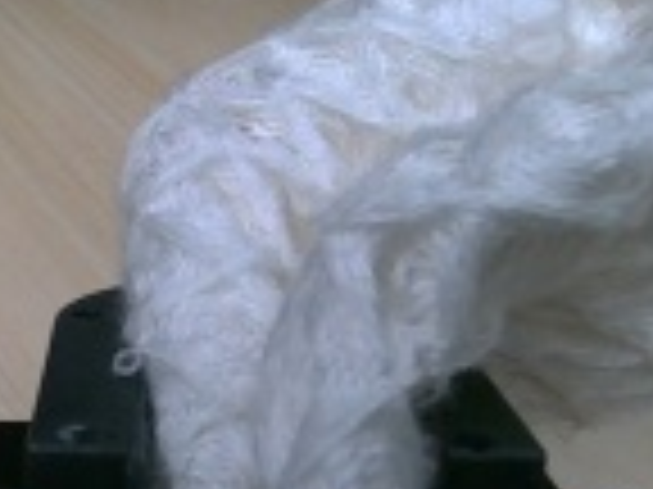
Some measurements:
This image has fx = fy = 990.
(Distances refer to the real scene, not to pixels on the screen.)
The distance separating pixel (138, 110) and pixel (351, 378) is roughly 14.3 cm.
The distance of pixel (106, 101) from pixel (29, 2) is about 3.8 cm.
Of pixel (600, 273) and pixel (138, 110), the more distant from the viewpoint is pixel (138, 110).
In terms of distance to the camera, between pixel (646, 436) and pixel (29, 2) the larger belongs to pixel (29, 2).
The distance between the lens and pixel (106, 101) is 20.9 cm.
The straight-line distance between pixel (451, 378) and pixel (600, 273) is 1.7 cm.
